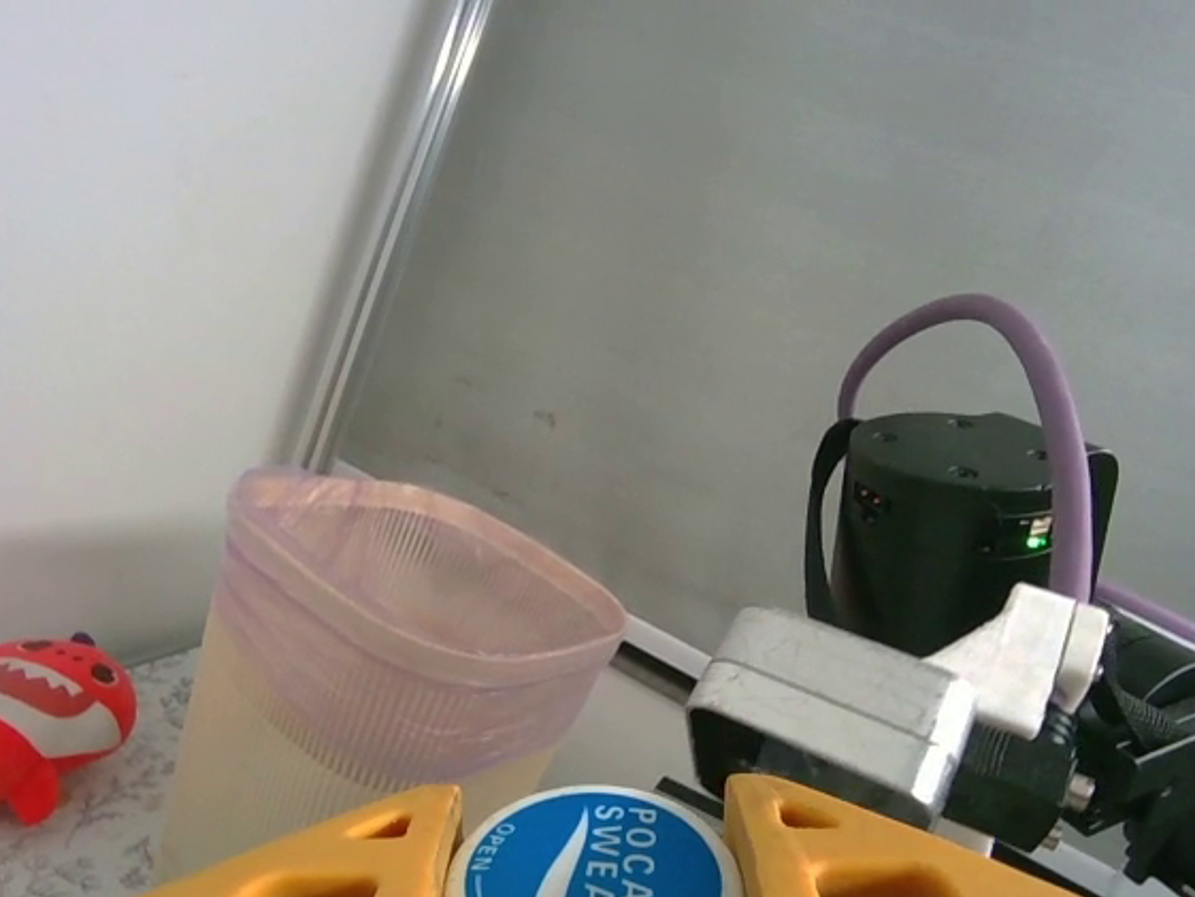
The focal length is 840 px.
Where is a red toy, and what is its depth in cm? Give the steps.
Pixel: (7, 727)
Opposite edges: (5, 645), (27, 822)
Apparent size = sqrt((27 - 5)^2 + (822 - 645)^2) = 178 px
Physical size: about 13.5 cm
Distance from the camera = focal length * physical size / apparent size = 840 * 13.5 / 178 = 63.7 cm
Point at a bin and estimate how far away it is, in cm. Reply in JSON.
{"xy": [395, 640], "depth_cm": 44.8}
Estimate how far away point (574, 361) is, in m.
0.89
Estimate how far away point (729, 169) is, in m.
0.81
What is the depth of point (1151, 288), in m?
0.70
